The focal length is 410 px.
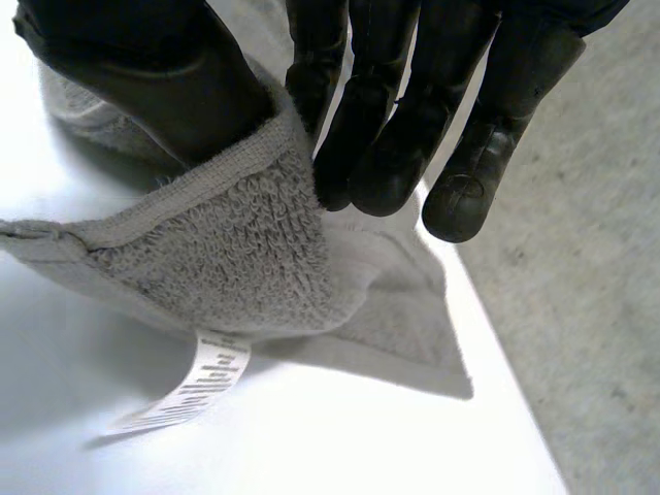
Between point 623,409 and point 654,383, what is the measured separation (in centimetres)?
4.8

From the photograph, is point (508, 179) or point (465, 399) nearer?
point (465, 399)

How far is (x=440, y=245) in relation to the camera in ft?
1.88

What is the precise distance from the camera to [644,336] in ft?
1.58

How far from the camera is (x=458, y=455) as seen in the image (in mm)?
379

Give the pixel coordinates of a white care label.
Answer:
(197, 387)

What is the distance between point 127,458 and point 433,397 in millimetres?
282

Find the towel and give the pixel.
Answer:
(228,249)

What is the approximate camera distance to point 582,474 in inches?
20.23

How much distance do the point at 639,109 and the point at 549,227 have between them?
17.2 cm

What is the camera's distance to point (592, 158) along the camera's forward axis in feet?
1.70

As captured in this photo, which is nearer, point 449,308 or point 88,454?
point 88,454

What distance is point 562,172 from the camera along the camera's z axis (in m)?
0.54

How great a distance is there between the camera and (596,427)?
1.660 feet

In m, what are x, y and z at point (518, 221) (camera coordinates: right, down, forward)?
(0.268, -0.032, 0.565)

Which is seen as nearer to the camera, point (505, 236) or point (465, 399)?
point (465, 399)

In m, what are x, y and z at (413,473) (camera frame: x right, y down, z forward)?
(0.070, 0.185, 0.325)

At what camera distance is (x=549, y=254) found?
1.778ft

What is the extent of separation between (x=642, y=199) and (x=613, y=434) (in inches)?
11.45
